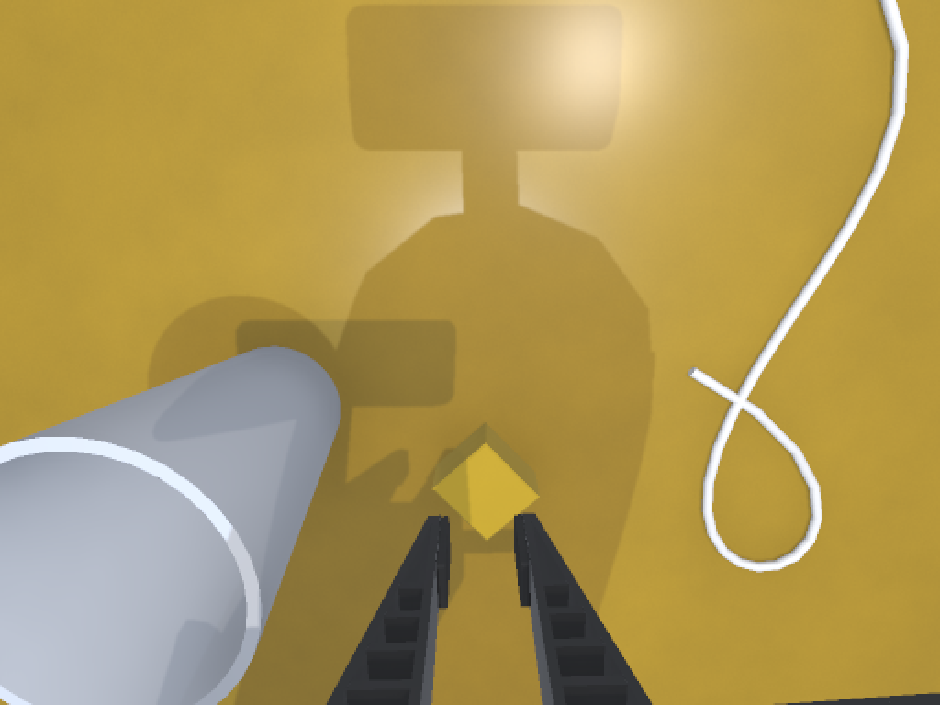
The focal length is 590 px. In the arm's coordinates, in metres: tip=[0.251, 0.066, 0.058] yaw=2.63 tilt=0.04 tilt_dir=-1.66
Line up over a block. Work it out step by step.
Block: at (485, 481)
Where the gripper would land: (481, 385)
Gap right in the picture: about 0.001 m
Gap up in the picture: about -0.030 m
Picture right, in the arm's axes = (cos(yaw), sin(yaw)) = (cos(2.63), sin(2.63)) = (-0.872, 0.490)
Picture up, in the arm's axes = (-sin(yaw), cos(yaw)) = (-0.490, -0.872)
Move = gap right * picture right + gap up * picture up = 0.001 * (-0.872, 0.490) + (-0.030) * (-0.490, -0.872) = (0.014, 0.027) m
Target = tip + move = (0.251, 0.066) + (0.014, 0.027) = (0.265, 0.093) m
Distance to move = sqrt(0.014^2 + 0.027^2) = 0.030 m
Already lined up (within 0.02 m)? 0.030 >= 0.02, so no
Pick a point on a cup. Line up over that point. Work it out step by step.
Cup: at (142, 551)
Where the gripper would land: (481, 385)
Gap right in the picture: about -0.099 m
Gap up in the picture: about -0.027 m
Picture right, in the arm's axes = (cos(yaw), sin(yaw)) = (cos(2.63), sin(2.63)) = (-0.872, 0.490)
Picture up, in the arm's axes = (-sin(yaw), cos(yaw)) = (-0.490, -0.872)
Move = gap right * picture right + gap up * picture up = -0.099 * (-0.872, 0.490) + (-0.027) * (-0.490, -0.872) = (0.100, -0.025) m
Target = tip + move = (0.251, 0.066) + (0.100, -0.025) = (0.351, 0.041) m
Distance to move = sqrt(0.100^2 + (-0.025)^2) = 0.103 m
Already lined up (within 0.02 m)? 0.103 >= 0.02, so no
